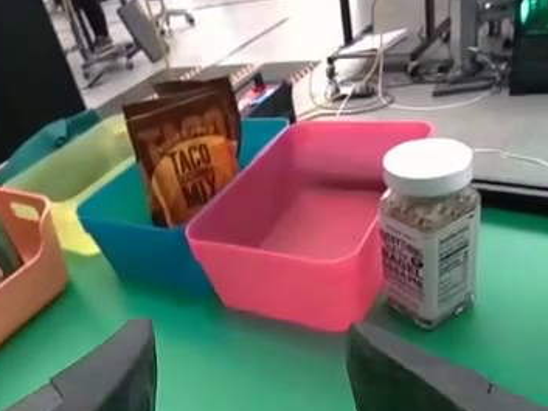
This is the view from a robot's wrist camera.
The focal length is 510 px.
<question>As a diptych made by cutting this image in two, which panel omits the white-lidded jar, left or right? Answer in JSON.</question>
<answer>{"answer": "left"}</answer>
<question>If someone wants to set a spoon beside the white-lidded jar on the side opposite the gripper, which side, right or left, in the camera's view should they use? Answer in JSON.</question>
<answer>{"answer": "right"}</answer>
